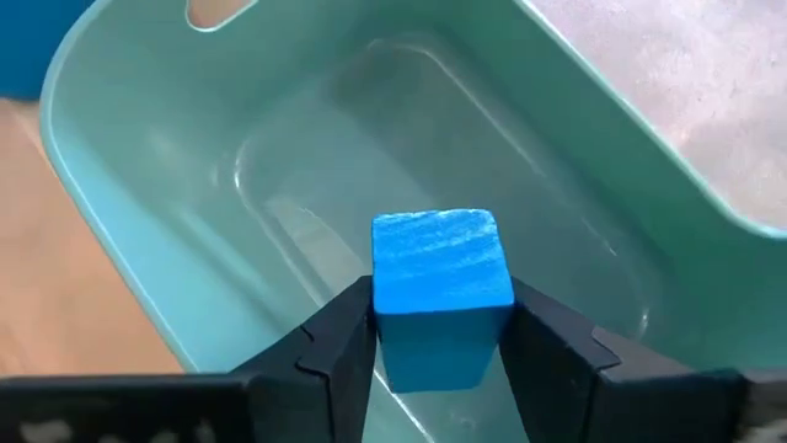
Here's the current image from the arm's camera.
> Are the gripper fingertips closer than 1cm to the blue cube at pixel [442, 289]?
no
